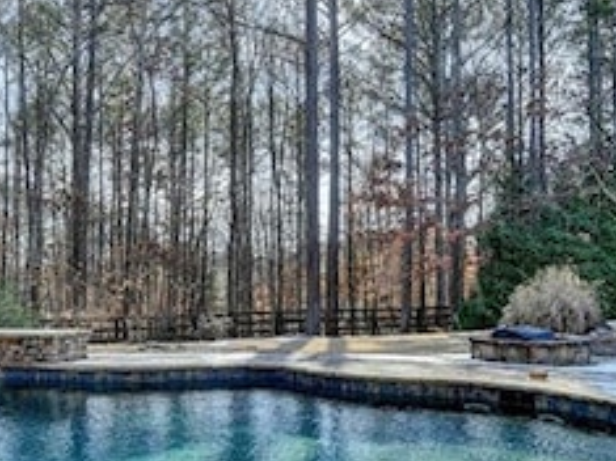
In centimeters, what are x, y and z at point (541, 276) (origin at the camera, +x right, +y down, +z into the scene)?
(357, 71, 999)

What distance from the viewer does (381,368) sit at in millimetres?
7359

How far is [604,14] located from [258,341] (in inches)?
438

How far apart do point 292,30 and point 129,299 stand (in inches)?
286

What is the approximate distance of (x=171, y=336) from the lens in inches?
523

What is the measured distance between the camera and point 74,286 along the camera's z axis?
49.2 ft

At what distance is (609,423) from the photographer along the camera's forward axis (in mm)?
5113

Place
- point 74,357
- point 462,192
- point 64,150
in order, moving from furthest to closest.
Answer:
point 64,150 > point 462,192 > point 74,357

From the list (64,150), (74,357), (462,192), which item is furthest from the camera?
(64,150)

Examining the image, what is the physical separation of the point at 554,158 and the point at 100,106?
10.2m

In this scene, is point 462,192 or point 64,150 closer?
point 462,192

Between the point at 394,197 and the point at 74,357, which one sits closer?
the point at 74,357

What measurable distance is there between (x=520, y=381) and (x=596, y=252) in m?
7.90

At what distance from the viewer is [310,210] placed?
38.8 ft

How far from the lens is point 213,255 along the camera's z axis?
1929 cm

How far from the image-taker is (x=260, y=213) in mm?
19938

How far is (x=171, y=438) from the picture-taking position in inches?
224

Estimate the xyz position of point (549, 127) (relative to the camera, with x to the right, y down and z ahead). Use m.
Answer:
(5.25, -2.20, 14.38)

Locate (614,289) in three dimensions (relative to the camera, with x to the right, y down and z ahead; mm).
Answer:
(6055, 1173, 12784)

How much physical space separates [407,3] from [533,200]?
4.44 metres

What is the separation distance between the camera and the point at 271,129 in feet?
60.1

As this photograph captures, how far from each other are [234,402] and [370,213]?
10488 millimetres
